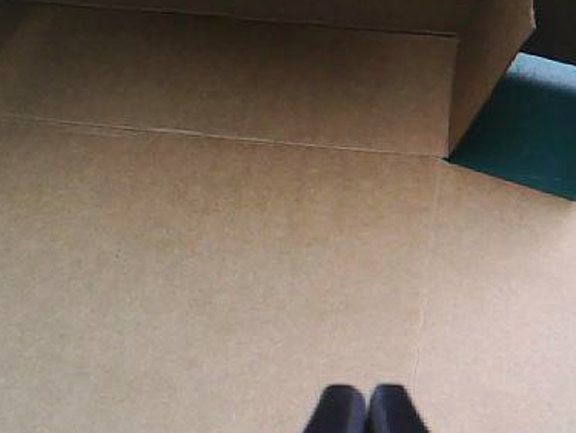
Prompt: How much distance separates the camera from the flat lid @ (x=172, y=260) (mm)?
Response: About 336 millimeters.

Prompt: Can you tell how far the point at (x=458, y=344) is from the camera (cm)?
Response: About 29.8 centimeters.

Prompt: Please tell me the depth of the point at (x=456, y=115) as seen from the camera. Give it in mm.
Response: About 376 millimeters.

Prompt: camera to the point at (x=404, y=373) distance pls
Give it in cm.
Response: About 29.0 centimeters.

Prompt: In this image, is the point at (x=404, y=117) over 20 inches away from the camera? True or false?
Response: False.

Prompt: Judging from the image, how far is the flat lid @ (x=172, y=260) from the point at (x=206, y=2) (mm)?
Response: About 174 millimeters.

